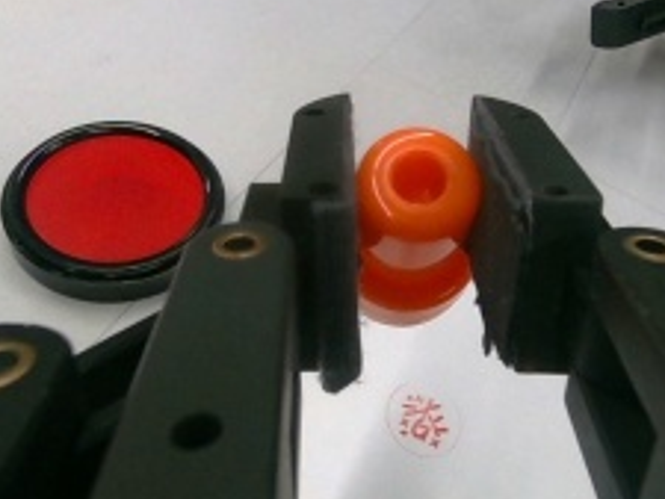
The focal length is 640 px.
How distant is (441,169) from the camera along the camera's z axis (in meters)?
0.100

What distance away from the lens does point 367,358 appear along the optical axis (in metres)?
0.207

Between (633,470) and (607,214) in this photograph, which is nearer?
(633,470)

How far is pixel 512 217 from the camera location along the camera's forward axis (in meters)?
0.086

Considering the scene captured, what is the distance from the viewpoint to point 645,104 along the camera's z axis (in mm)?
326

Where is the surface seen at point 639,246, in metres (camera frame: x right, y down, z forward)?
(0.038, 0.000, 0.077)

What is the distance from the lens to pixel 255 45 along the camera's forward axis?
11.52 inches

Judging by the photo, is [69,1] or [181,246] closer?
[181,246]

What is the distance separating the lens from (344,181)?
0.085 meters

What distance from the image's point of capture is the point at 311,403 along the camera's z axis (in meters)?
0.195

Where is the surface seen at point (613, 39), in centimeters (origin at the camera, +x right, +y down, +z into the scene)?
(12.2, -9.1, 26.6)

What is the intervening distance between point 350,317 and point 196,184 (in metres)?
0.146

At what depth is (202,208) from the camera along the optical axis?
0.706ft

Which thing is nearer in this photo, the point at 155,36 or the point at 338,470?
the point at 338,470

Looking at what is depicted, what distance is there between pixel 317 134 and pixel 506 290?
3.6 cm

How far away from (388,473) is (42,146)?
0.152 m

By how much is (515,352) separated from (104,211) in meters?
0.156

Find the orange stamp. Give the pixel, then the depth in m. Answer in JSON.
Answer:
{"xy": [418, 219], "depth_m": 0.099}
